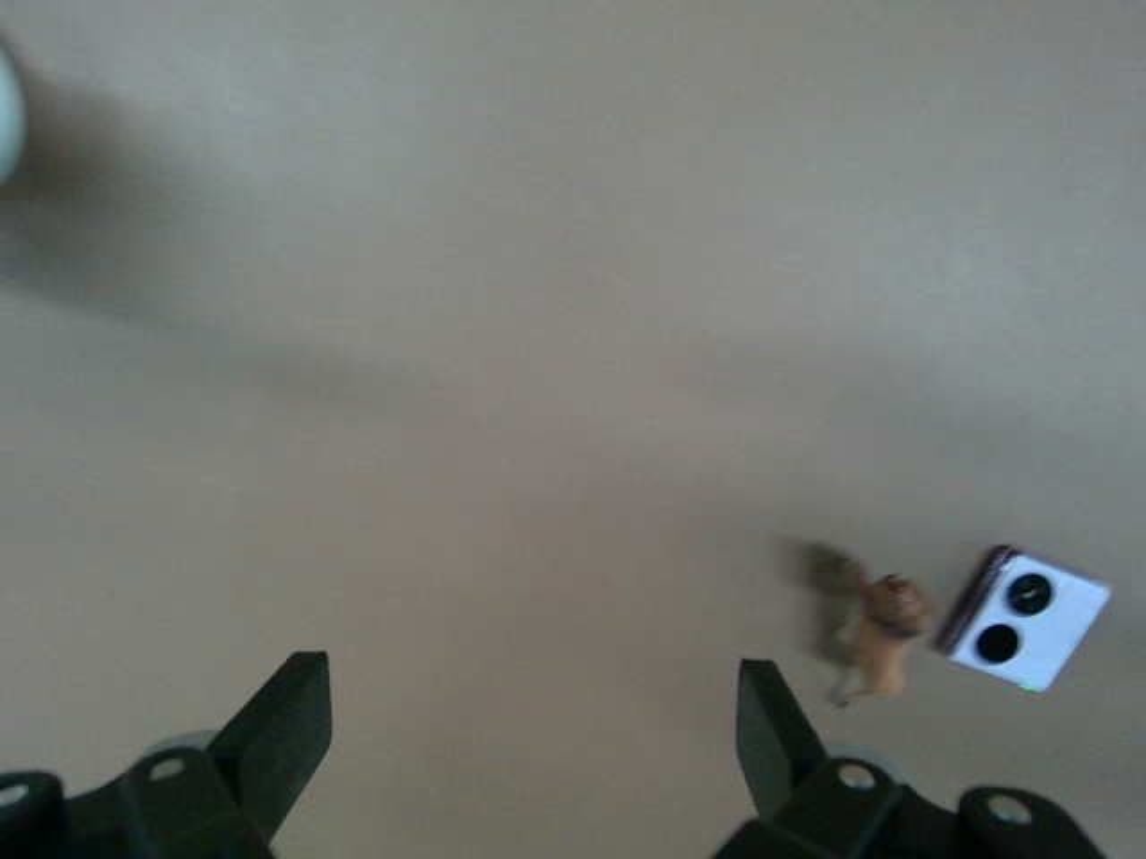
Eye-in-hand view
The real-world width of the phone at column 1025, row 612 is close to 78mm.
The phone at column 1025, row 612 lies at roughly 445mm from the camera.
